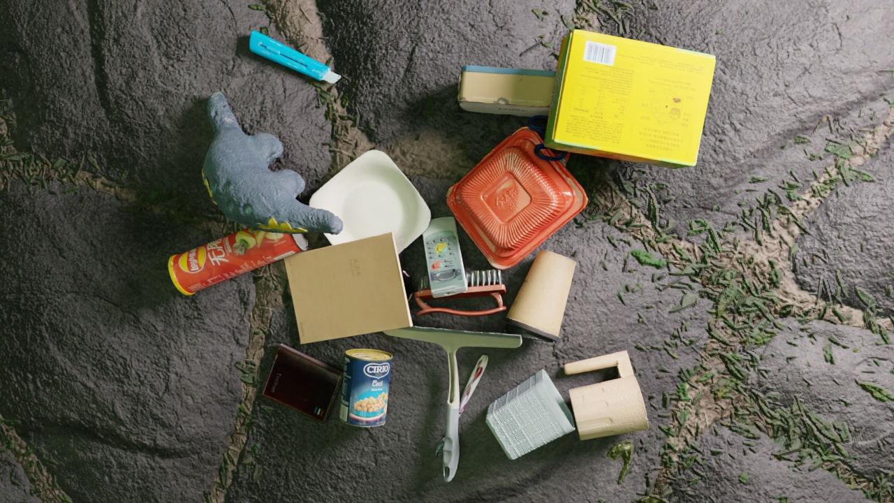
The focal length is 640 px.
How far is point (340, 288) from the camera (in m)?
1.020
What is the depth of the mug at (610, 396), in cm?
99.5
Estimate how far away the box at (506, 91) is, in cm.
98.4
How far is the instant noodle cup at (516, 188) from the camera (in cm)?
98.4
